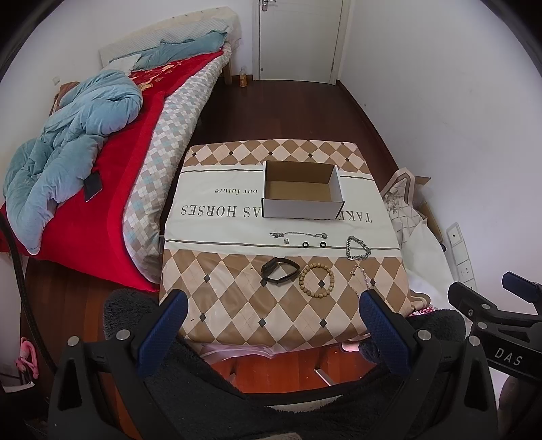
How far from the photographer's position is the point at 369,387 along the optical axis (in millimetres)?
273

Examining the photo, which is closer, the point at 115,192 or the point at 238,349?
the point at 238,349

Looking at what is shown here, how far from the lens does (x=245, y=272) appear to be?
0.422m

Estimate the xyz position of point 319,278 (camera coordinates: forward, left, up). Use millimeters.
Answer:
(421, -98, -102)

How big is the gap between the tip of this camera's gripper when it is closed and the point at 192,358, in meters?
0.284

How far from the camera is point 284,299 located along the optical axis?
1.307 feet

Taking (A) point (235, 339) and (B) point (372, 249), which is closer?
(A) point (235, 339)

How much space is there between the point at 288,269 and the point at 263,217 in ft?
0.454

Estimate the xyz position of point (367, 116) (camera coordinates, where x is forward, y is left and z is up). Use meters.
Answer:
(1.421, -0.796, 0.945)

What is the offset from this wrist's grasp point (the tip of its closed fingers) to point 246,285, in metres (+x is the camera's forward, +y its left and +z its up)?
(0.278, 0.053, -0.077)

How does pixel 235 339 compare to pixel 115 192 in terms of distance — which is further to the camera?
pixel 115 192

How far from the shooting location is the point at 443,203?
0.750 m

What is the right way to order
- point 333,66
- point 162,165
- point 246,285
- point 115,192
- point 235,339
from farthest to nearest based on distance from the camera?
point 333,66
point 162,165
point 115,192
point 246,285
point 235,339

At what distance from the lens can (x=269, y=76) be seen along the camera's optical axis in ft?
5.995

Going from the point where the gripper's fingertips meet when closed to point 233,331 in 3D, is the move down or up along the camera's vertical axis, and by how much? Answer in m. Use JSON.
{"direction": "down", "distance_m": 0.160}

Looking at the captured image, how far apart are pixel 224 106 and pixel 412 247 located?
5.672 feet

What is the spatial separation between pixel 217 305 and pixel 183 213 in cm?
24.5

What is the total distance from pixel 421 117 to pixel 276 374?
1.440 m

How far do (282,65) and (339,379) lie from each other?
258.8 cm

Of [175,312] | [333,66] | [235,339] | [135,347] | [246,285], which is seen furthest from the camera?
[333,66]

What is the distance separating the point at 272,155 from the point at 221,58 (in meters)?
1.291

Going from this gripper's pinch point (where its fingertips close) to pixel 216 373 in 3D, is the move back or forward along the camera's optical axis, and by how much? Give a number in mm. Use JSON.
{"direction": "forward", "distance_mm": 167}

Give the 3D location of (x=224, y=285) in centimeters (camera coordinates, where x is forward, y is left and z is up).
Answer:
(40.8, 9.7, -11.4)

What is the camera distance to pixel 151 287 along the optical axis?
0.587 m

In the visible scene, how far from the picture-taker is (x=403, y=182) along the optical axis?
0.769 metres

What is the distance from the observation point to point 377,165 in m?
1.239

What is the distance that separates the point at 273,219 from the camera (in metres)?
0.486
